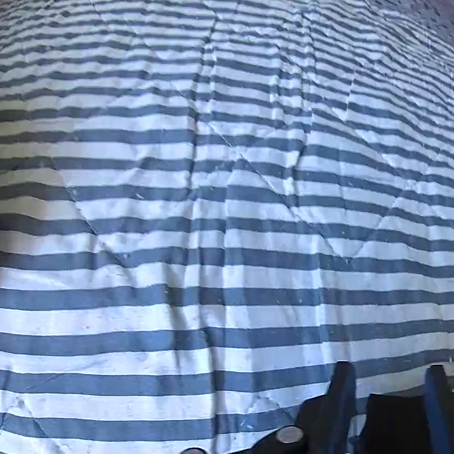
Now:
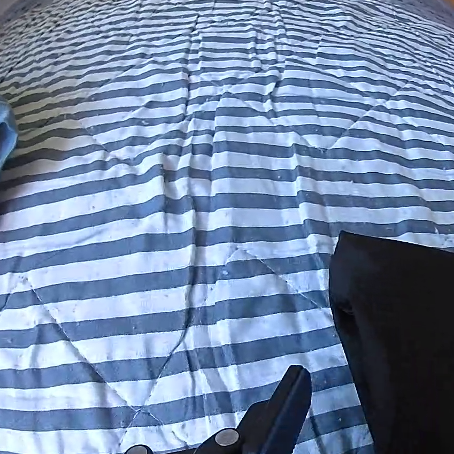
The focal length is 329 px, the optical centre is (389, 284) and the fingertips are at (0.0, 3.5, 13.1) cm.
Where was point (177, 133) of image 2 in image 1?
[180, 223]
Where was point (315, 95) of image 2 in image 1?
[343, 173]
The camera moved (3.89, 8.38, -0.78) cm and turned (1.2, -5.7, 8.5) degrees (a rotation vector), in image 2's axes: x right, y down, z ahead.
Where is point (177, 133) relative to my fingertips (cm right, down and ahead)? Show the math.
In image 1: (180, 223)
Lens distortion: too large to triangulate
Depth by eye: about 15.8 cm
Right of the camera: about -13.2 cm
Down from the camera: about -9.3 cm
From the fingertips = (right, down, depth) - fingertips = (-13.2, -9.3, 15.8) - (0.0, 3.5, 13.1) = (-13.2, -12.8, 2.7) cm
Would the fingertips close on that exact spot? no
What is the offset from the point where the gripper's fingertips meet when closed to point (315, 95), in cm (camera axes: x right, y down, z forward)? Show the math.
In image 1: (343, 173)
Lens distortion: too large to triangulate
Depth by eye: about 22.7 cm
Right of the camera: about -5.8 cm
Down from the camera: about -15.0 cm
From the fingertips = (right, down, depth) - fingertips = (-5.8, -15.0, 22.7) - (0.0, 3.5, 13.1) = (-5.8, -18.5, 9.6) cm
Would the fingertips close on that exact spot? no
